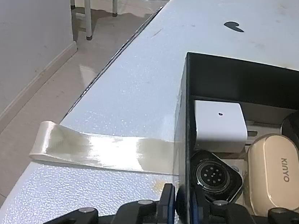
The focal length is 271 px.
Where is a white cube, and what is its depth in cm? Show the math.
Location: (219, 124)
Edge pixels: (195, 129), (247, 130)
Span in pixels = √((247 - 195)² + (130 - 129)²) = 52 px
Actual span ≈ 4.2 cm
Depth = focal length · actual span / span in pixels = 271 · 4.2 / 52 = 21.9 cm
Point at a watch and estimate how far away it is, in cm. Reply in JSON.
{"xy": [213, 177], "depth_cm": 19.6}
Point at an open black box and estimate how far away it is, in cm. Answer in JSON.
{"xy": [256, 77], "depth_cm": 21.7}
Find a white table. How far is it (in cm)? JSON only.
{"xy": [256, 8], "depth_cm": 44.7}
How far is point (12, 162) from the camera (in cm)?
94.5
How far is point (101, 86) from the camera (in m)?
0.26
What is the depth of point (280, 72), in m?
0.21
